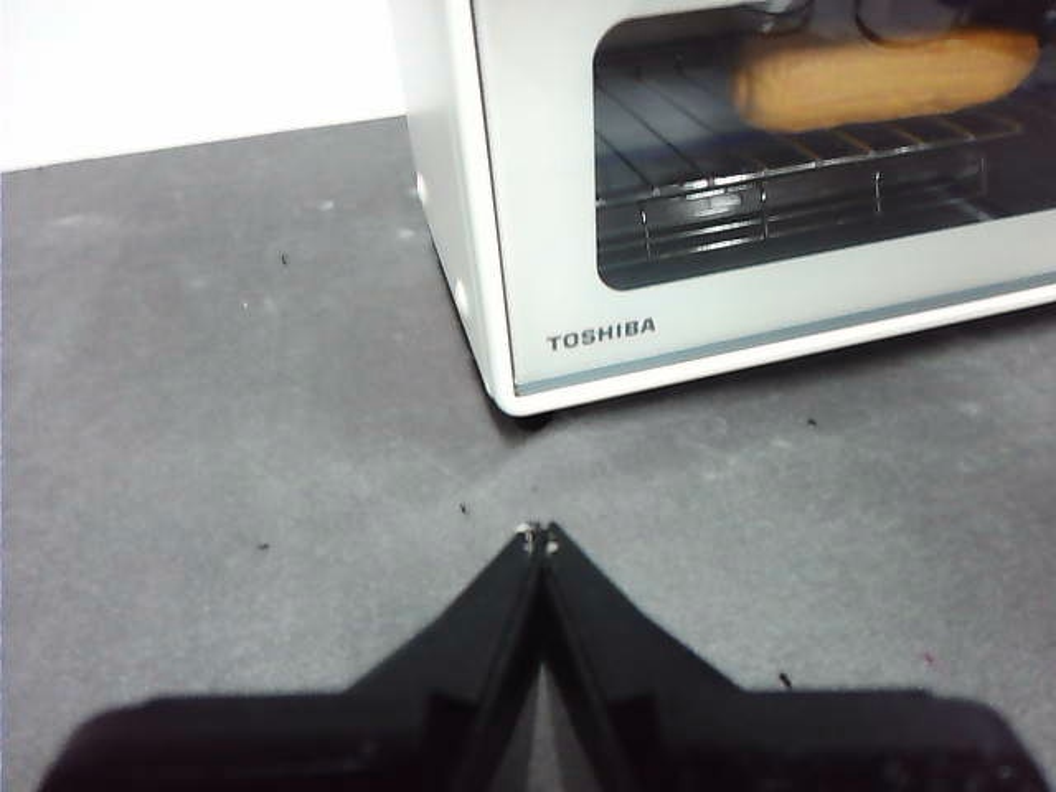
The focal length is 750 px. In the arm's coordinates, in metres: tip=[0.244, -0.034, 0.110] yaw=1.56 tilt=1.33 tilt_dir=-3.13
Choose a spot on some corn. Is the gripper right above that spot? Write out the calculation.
Corn: pixel (888, 78)
Going straight down, the gripper lands: below the picture
Gap right in the picture ~ 0.115 m
Gap up in the picture ~ 0.176 m
Picture right, in the arm's axes = (cos(yaw), sin(yaw)) = (cos(1.56), sin(1.56)) = (0.011, 1.000)
Picture up, in the arm's axes = (-sin(yaw), cos(yaw)) = (-1.000, 0.011)
Move = gap right * picture right + gap up * picture up = 0.115 * (0.011, 1.000) + 0.176 * (-1.000, 0.011) = (-0.175, 0.117) m
New position = tip + move = (0.244, -0.034) + (-0.175, 0.117) = (0.069, 0.083) m
Length of the move = sqrt((-0.175)**2 + 0.117**2) = 0.211 m
Lined up (within 0.02 m)? 0.211 >= 0.02, so no
